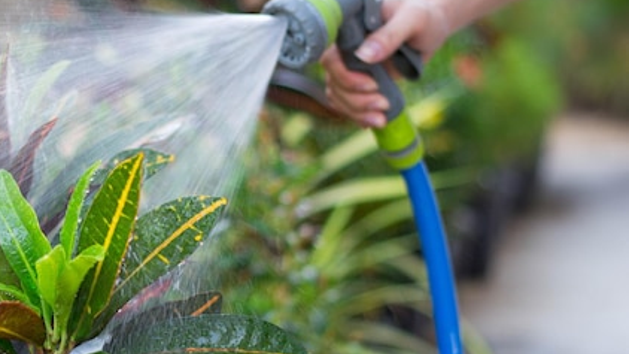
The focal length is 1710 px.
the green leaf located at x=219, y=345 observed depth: 1.28 meters.
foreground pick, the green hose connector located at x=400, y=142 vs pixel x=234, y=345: Pixel x=234, y=345.
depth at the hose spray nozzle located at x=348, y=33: 1.61 meters.
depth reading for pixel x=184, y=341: 1.29 meters.
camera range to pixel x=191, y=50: 1.65 meters.
